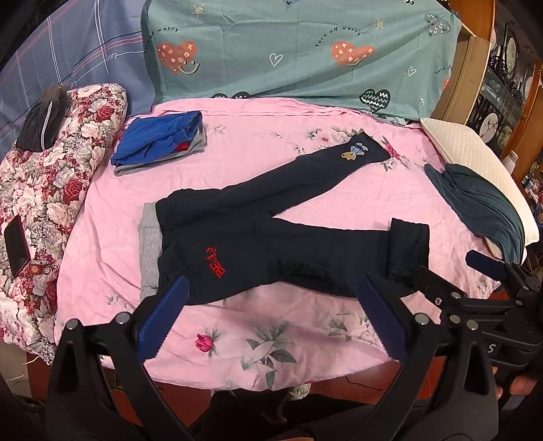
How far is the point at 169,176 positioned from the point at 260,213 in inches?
9.64

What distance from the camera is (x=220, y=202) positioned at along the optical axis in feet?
1.200

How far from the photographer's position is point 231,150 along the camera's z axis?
1.665 feet

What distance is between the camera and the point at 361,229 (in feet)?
1.259

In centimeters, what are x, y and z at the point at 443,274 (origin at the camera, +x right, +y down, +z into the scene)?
(37.8, 12.8, 33.1)

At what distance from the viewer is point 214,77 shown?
0.582 m

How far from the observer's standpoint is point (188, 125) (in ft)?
1.431

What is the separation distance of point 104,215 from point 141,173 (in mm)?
143

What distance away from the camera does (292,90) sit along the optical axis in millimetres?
635

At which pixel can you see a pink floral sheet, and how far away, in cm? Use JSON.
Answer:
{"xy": [272, 343], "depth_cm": 24.7}

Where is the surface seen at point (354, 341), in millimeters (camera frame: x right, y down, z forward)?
(116, 176, 239)

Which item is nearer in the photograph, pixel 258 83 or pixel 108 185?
pixel 108 185

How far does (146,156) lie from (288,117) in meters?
0.439

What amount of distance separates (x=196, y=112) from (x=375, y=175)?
0.499m

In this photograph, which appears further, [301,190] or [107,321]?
[301,190]

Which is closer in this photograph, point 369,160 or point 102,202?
point 102,202

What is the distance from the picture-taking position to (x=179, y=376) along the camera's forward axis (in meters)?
0.204

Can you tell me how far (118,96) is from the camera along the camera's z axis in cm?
46.4
